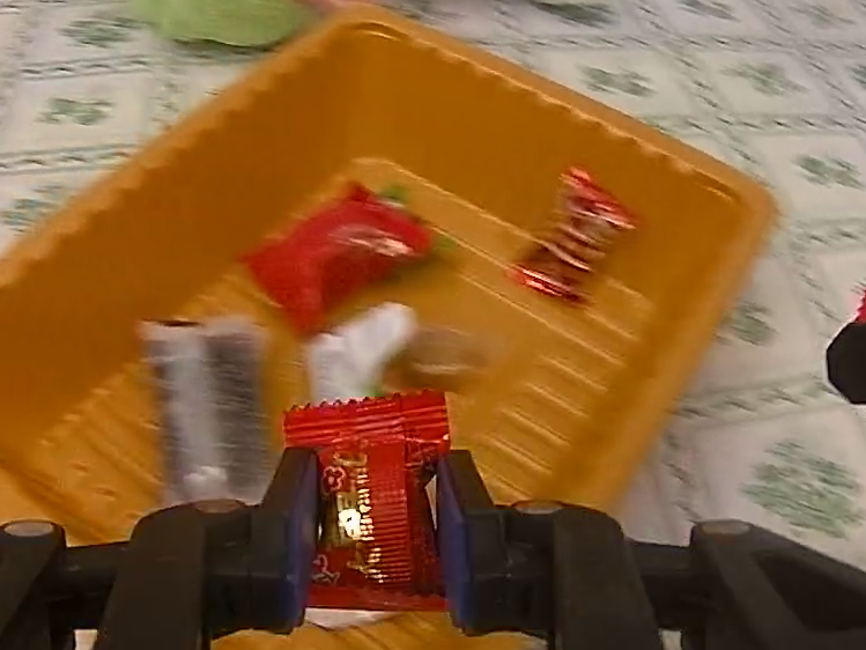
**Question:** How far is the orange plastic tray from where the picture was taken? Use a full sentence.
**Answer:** The orange plastic tray appears at a camera distance of 29.1 cm.

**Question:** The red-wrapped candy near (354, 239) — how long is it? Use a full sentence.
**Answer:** The span of the red-wrapped candy near (354, 239) along its longest direction is 6.5 cm.

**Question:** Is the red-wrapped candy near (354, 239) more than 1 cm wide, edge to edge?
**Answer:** Yes

